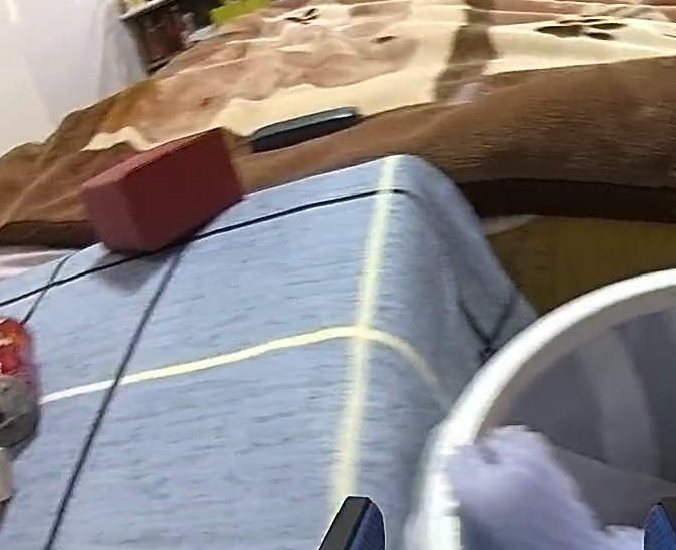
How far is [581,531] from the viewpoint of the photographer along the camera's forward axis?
0.194 m

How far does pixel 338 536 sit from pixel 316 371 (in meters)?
0.190

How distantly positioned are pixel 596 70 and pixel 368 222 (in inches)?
14.90

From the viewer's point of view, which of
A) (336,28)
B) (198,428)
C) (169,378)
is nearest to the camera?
(198,428)

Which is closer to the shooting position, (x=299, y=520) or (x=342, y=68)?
(x=299, y=520)

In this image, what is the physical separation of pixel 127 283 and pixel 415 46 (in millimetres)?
661

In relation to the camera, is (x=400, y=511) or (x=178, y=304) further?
(x=178, y=304)

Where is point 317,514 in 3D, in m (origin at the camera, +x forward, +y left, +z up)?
(0.222, 0.010, -0.088)

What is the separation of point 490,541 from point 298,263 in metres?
0.223

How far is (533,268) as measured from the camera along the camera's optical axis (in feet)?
2.059

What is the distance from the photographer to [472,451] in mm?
204

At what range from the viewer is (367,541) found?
0.341ft

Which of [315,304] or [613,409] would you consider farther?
[315,304]

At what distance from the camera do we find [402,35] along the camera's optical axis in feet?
3.248

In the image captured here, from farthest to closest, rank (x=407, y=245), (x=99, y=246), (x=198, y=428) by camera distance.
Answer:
1. (x=99, y=246)
2. (x=407, y=245)
3. (x=198, y=428)

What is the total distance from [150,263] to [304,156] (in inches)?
10.75

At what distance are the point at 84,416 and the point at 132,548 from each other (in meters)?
0.117

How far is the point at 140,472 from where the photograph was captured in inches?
11.05

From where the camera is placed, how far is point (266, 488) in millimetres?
243

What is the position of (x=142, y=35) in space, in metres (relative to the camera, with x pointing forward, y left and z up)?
(2.381, 0.861, 0.997)

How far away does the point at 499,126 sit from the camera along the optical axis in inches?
23.47

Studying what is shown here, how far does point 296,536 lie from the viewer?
0.217m

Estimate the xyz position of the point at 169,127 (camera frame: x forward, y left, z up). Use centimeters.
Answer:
(96.1, 27.9, 23.8)
